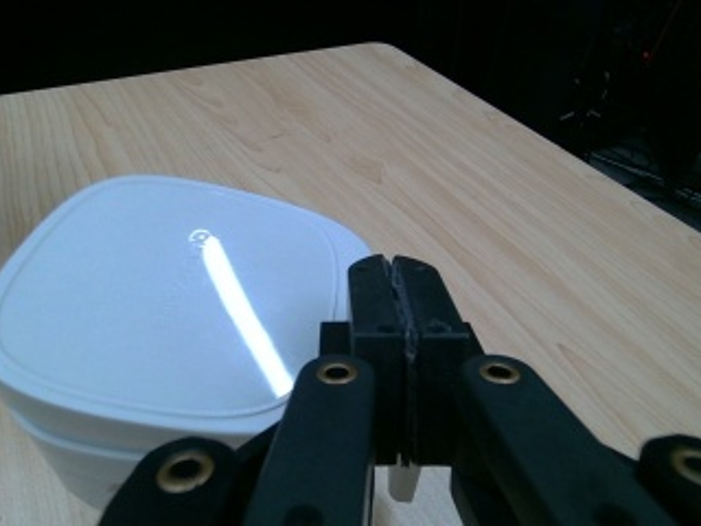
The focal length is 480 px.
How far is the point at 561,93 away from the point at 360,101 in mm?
1310

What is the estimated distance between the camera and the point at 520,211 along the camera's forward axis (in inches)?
13.90

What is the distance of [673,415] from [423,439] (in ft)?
0.739

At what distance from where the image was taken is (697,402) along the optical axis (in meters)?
0.245

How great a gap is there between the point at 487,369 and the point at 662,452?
23mm

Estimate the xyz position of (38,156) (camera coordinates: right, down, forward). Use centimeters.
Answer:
(-22.8, -7.8, 34.4)

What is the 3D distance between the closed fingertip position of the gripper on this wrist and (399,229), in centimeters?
21.7

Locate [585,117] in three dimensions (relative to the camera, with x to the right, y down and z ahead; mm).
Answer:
(838, -519, 1692)

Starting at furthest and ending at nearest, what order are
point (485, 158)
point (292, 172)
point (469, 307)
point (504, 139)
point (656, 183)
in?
point (656, 183) > point (504, 139) > point (485, 158) > point (292, 172) > point (469, 307)

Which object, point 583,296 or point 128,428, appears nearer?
point 128,428

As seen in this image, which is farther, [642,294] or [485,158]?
[485,158]

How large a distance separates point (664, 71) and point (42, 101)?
206.7 centimetres

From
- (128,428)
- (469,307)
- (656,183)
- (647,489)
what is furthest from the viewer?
(656,183)

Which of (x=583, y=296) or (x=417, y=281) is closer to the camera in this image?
(x=417, y=281)

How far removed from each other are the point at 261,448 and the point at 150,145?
358mm

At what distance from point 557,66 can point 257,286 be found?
1.656 meters

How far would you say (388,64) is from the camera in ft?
1.737

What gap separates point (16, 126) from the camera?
1.213 feet

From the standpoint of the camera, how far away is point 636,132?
75.42 inches

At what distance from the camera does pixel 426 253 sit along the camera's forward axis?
310mm

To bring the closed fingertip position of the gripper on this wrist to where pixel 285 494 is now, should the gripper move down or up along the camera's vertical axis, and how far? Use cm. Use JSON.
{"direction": "down", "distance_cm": 1.8}

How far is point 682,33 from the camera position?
1.682 m

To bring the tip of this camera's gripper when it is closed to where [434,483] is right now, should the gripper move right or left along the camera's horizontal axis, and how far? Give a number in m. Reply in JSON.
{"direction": "right", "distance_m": 0.028}

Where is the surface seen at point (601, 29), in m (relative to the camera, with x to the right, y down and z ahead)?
(0.784, -0.730, 1.481)

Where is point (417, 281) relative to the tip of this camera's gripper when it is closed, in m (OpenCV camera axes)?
(0.005, -0.003, -0.017)

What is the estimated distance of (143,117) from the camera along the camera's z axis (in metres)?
0.398

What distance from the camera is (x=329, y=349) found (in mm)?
85
